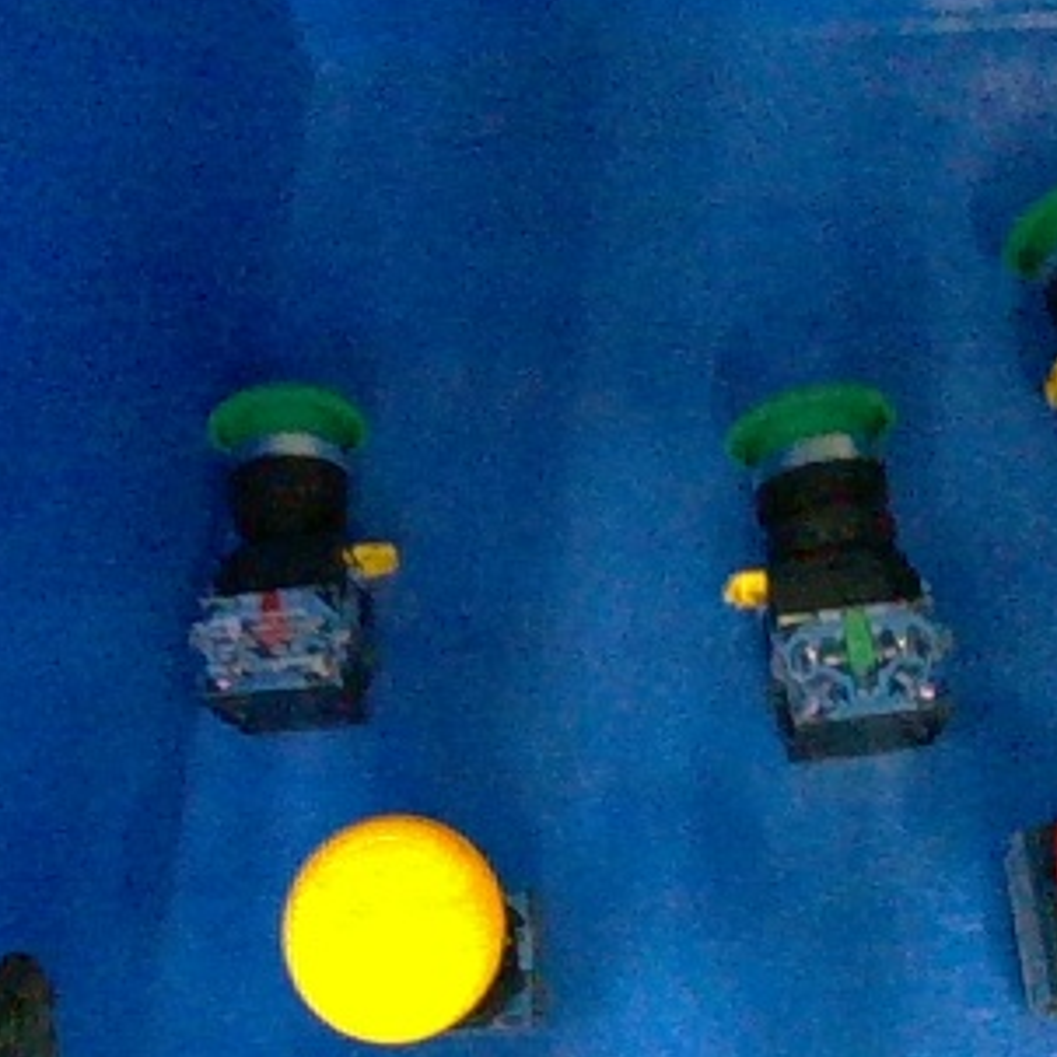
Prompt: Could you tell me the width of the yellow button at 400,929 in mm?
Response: Around 38 mm

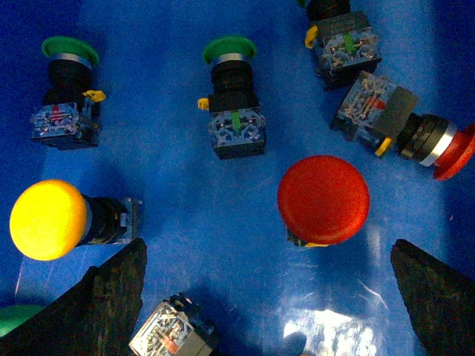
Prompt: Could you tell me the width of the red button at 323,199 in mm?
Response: Around 36 mm

